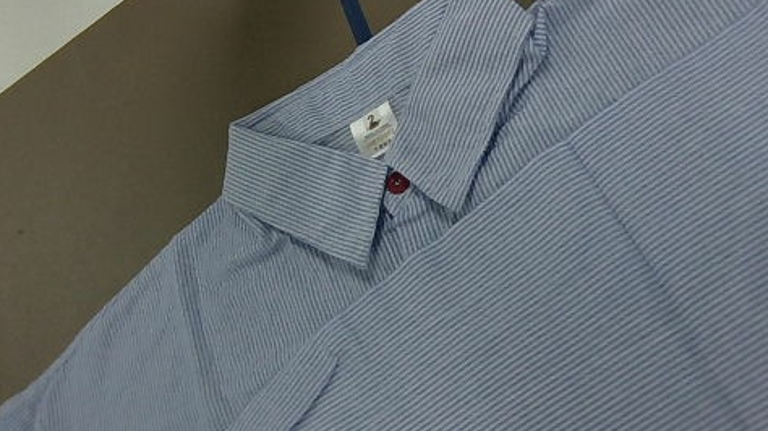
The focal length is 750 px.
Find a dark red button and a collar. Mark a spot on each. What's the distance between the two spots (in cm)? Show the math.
Dark red button: at (396, 182), depth ≈ 37.6 cm
Collar: at (469, 46), depth ≈ 36.7 cm
Gap in the image plane ≈ 7.6 cm
Depth gap = 37.6 − 36.7 = 0.9 cm
Distance = √(gap in the image plane² + depth gap²) = √(7.6² + 0.9²) = 7.7 cm
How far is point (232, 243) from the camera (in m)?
0.418
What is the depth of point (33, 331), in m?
0.475
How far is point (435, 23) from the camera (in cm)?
38.7
